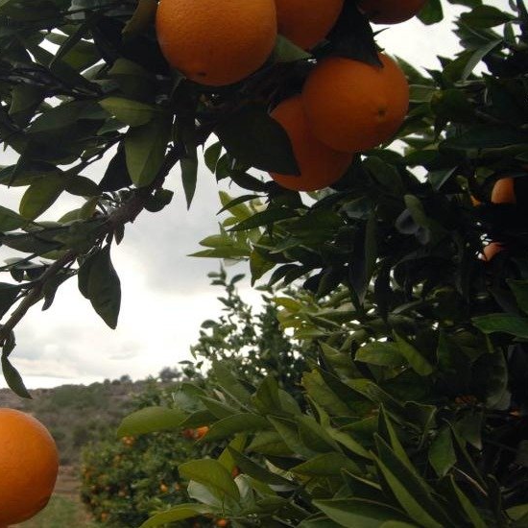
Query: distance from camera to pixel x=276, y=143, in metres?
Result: 0.616 metres
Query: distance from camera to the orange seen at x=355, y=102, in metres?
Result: 0.619 metres
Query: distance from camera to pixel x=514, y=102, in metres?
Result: 0.703 metres
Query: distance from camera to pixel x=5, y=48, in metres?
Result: 0.646 metres
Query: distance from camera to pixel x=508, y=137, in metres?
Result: 0.695 metres
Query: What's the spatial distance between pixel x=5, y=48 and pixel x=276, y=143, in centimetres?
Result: 21.0 centimetres
